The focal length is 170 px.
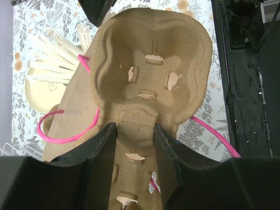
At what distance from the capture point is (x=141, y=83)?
180 millimetres

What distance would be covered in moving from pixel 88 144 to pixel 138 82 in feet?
0.33

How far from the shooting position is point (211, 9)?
0.43m

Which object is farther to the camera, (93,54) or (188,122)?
(188,122)

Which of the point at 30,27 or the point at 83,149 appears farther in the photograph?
the point at 30,27

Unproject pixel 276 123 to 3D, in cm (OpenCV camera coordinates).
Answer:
(30.3, 3.6, 36.7)

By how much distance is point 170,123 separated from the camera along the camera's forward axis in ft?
0.47

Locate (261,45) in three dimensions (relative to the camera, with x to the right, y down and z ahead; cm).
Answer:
(28.4, -14.0, 38.6)

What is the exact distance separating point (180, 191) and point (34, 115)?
64.0 centimetres

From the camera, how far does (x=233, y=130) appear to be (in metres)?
0.39

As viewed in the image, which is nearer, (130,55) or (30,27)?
(130,55)

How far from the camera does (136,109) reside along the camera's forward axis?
144 mm

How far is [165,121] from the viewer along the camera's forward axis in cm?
14.5

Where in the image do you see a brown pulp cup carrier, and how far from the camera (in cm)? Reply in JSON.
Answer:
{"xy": [149, 65], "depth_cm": 17.8}

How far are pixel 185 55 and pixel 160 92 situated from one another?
0.144 feet

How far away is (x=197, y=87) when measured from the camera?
0.14 metres

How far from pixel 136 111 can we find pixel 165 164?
0.06 m

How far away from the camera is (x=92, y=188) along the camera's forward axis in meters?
0.07
